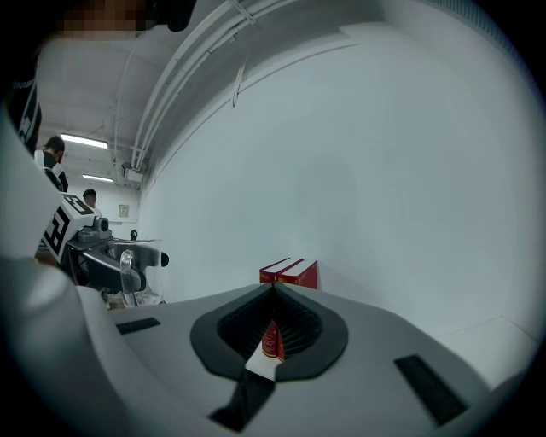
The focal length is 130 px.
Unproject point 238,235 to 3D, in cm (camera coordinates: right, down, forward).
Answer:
(-16.1, 8.2, 58.5)

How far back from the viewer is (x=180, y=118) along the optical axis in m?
1.590

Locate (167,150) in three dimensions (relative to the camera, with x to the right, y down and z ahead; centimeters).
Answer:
(-183.7, -118.1, 172.2)

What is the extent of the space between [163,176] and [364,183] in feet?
7.883

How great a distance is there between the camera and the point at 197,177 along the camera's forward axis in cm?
87.5

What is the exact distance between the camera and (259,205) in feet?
1.746

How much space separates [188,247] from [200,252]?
0.189 m

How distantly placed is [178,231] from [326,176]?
1.211 meters

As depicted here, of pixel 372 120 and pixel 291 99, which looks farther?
pixel 291 99

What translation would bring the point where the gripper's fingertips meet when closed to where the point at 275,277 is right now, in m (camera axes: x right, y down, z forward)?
(0.014, 0.084, 0.175)

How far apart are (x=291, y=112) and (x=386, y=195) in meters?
0.514

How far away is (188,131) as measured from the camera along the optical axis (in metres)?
1.202

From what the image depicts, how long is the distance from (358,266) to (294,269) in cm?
19.6

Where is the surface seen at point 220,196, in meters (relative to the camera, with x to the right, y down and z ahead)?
(-0.293, -0.120, 0.684)

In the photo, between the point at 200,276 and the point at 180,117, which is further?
the point at 180,117

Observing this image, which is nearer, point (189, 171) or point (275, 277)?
point (275, 277)

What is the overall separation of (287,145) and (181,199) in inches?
41.27

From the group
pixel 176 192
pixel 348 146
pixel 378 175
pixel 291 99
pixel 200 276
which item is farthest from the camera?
pixel 176 192

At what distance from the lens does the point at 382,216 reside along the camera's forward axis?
301mm

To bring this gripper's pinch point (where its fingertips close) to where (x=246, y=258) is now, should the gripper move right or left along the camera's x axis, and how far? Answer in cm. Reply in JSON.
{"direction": "left", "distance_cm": 10.8}

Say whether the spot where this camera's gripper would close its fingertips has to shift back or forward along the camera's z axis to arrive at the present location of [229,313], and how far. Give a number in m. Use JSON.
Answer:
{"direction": "back", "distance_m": 0.048}

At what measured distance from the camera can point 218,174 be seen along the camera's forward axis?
2.350ft

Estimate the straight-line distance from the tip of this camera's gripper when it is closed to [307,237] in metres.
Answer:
0.333

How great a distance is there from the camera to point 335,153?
0.382 metres

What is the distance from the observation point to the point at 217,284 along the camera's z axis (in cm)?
65.6

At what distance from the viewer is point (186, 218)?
922 mm

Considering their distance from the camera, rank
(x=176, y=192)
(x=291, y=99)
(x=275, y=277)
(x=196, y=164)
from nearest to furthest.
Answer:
(x=275, y=277), (x=291, y=99), (x=196, y=164), (x=176, y=192)
